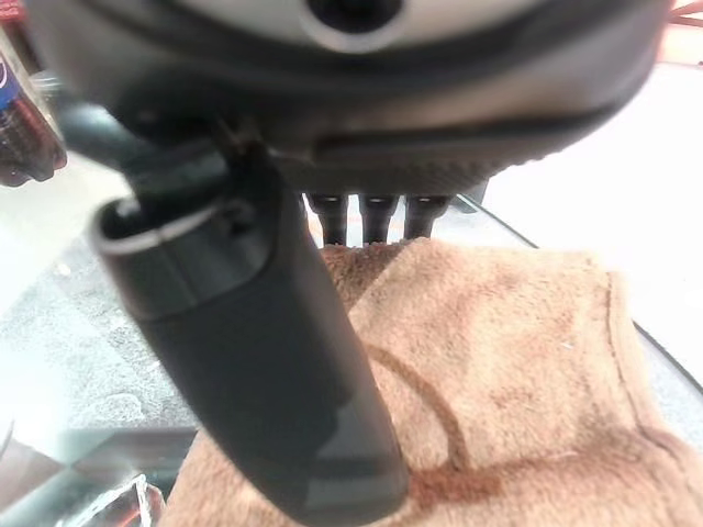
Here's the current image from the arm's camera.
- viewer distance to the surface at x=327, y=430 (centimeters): 7.7
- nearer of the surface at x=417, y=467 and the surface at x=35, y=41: surface at x=35, y=41
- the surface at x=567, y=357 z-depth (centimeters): 14.6
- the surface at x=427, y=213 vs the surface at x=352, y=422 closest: surface at x=352, y=422
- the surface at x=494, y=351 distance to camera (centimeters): 14.8
